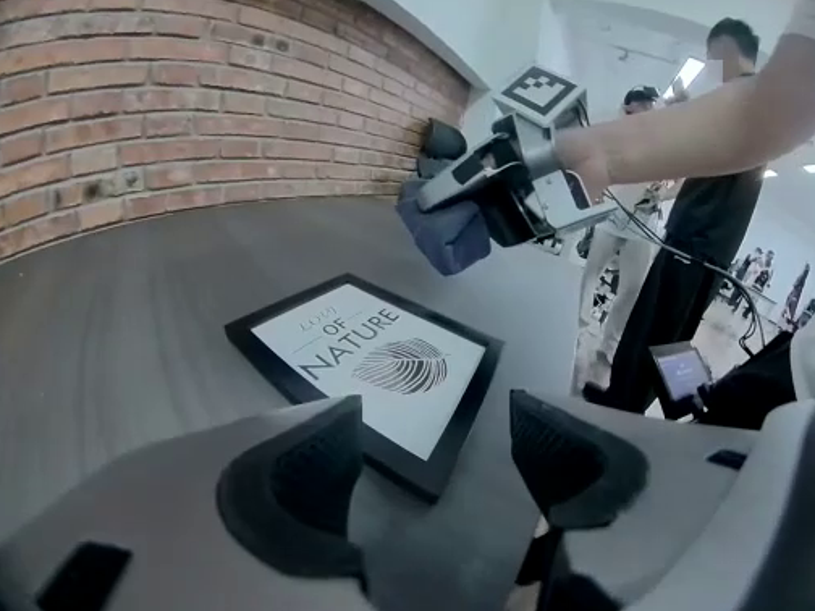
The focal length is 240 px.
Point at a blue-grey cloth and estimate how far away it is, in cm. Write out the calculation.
Location: (451, 235)
Edge pixels: (412, 238), (473, 204)
Apparent size = √((473 - 412)² + (238 - 204)²) = 70 px
Physical size ≈ 7.0 cm
Depth = focal length · physical size / apparent size = 240 · 7.0 / 70 = 24.0 cm
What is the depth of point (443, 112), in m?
1.108
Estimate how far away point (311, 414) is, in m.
0.064
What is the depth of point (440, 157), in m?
1.098
